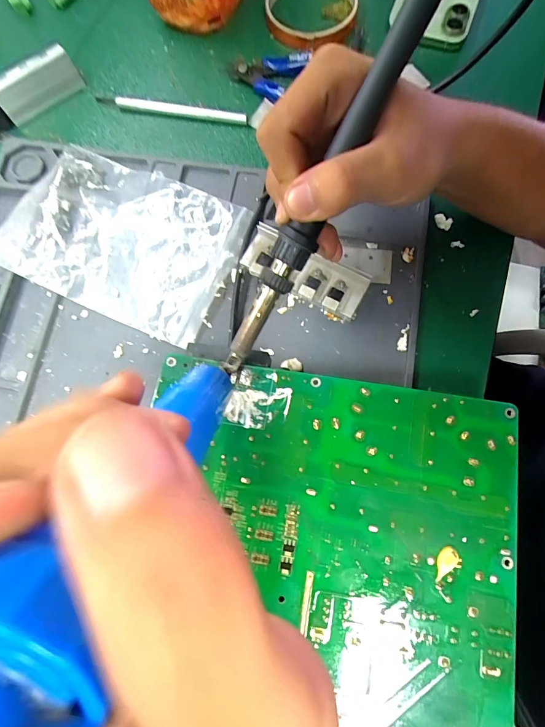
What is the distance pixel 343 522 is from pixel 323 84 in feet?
0.705

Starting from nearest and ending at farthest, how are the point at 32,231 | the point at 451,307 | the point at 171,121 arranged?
the point at 451,307 < the point at 32,231 < the point at 171,121

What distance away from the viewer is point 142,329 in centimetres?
26.8

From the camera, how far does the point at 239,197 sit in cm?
28.9

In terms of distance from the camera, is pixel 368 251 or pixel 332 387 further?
pixel 368 251

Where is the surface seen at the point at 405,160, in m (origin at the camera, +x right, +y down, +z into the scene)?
(0.065, -0.096, 0.173)

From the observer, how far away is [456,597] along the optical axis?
0.168m

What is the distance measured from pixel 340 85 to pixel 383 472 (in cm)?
19.2

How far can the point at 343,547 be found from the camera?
18.1cm

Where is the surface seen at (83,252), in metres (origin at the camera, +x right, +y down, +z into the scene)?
(-0.143, -0.082, 0.288)

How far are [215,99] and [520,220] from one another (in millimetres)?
274

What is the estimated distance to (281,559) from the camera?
181mm

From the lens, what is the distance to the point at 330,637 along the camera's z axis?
0.167 metres

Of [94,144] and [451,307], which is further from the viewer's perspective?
[94,144]

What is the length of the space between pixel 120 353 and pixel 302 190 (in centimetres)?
17.2

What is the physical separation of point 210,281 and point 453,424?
0.193 m

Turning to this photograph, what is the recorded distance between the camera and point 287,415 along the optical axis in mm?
209

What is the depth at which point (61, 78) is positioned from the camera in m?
0.335

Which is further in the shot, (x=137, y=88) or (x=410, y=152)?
(x=137, y=88)

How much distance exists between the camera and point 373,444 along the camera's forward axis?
19.8 cm

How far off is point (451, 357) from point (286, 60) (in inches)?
11.33

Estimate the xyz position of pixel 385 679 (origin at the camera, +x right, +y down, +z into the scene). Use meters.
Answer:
(0.057, 0.160, 0.160)

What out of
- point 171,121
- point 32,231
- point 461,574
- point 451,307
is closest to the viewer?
point 461,574
